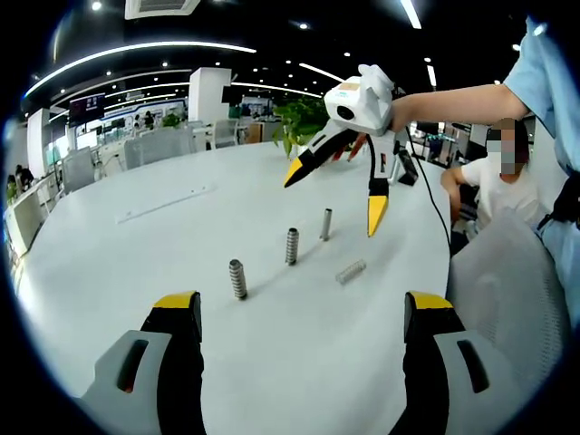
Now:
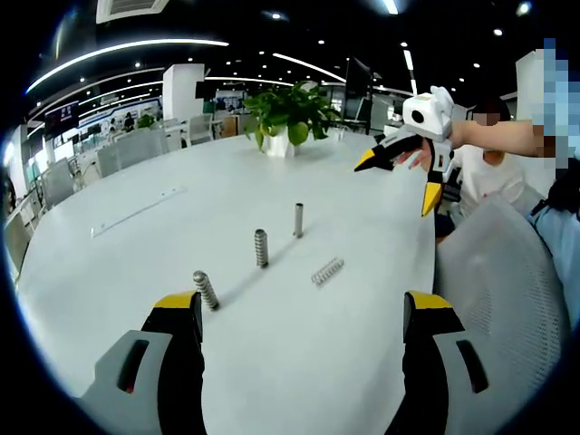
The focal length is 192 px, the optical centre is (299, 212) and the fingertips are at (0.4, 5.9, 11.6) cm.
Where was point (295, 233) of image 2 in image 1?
[322, 236]
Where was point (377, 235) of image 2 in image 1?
[397, 243]
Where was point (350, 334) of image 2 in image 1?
[367, 331]
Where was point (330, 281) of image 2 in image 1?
[352, 282]
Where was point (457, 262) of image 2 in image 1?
[468, 273]
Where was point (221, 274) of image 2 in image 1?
[252, 266]
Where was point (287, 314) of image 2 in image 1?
[311, 309]
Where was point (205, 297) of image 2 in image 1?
[235, 286]
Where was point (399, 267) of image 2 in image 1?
[415, 274]
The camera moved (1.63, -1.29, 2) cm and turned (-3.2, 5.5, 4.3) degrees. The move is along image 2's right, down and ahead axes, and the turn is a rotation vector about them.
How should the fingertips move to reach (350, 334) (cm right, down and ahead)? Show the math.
Match in image 1: (367, 331)
Lens distortion: large, but it has little effect on this depth
Without the rotation = (367, 331) rotated by (3.2, -5.5, -4.3) degrees = (353, 309)
Shift in y = 309 - 334 = -25 px
Pixels from centre = 309 - 212 = 97 px
Depth = (focal length * move down - pixels from centre * move ahead) / shift = (192 * (-1.29) - 97 * 2) / (-25) = (-247.68 - 194) / (-25) = -441.68 / (-25) = 17.7 cm
Right of the camera ~ 5.7 cm
Down from the camera ~ 13.7 cm
Offset = (right, down, depth) - fingertips = (5.7, 13.7, 17.7) - (0.4, 5.9, 11.6) = (5.3, 7.8, 6.1) cm
Between the fingers? no
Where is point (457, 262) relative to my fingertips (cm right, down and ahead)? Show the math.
Match in image 1: (468, 273)
Lens distortion: too large to triangulate
Depth by eye ~ 22.0 cm
Right of the camera ~ 25.1 cm
Down from the camera ~ 7.9 cm
Offset = (right, down, depth) - fingertips = (25.1, 7.9, 22.0) - (0.4, 5.9, 11.6) = (24.7, 2.0, 10.4) cm
Between the fingers? no
